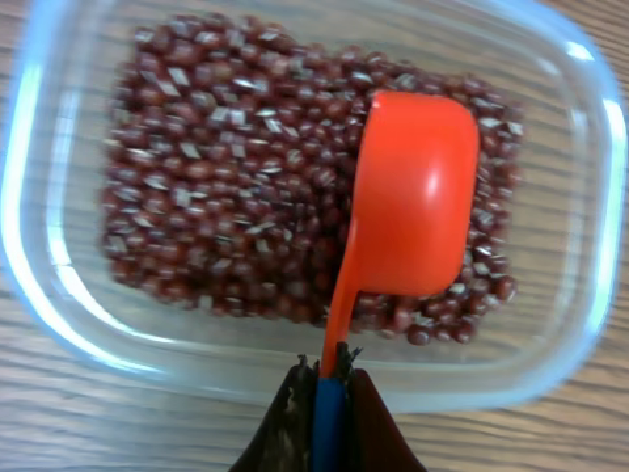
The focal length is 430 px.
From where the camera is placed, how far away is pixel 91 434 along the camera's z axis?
16.1 cm

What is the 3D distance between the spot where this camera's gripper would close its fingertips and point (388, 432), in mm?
32

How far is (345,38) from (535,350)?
166mm

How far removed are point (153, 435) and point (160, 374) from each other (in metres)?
0.023

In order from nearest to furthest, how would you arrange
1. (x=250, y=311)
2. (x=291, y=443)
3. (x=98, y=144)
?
1. (x=291, y=443)
2. (x=250, y=311)
3. (x=98, y=144)

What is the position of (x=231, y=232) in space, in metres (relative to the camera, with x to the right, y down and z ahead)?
(-0.026, -0.001, 0.138)

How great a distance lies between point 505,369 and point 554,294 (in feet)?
0.143

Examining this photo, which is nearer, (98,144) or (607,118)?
(98,144)

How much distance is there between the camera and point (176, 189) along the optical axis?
0.131m

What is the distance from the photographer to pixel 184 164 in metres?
0.132

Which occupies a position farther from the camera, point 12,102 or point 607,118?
point 607,118

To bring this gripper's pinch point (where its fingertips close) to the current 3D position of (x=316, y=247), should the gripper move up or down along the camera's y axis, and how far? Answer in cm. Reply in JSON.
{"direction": "up", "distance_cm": 3.1}

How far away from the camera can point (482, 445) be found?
18.8 centimetres

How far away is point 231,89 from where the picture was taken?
13.7cm

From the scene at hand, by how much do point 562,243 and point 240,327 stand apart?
155mm

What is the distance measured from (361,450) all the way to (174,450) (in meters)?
0.132

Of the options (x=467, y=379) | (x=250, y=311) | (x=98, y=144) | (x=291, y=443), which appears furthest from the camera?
(x=467, y=379)

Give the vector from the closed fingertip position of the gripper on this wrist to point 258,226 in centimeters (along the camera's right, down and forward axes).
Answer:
(-2.4, -3.8, 4.6)

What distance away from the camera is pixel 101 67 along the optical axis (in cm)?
16.5

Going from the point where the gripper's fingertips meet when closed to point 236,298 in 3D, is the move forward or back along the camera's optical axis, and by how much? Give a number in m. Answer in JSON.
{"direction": "forward", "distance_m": 0.048}

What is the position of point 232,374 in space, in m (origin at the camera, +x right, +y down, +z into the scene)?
(-0.032, 0.054, 0.170)

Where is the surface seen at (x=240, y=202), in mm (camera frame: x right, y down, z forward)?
(-23, -11, 139)

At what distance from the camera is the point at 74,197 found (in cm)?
16.3

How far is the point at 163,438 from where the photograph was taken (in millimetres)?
165

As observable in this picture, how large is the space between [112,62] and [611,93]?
23.1 cm

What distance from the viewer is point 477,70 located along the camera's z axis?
192mm

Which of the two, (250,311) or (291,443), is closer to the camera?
(291,443)
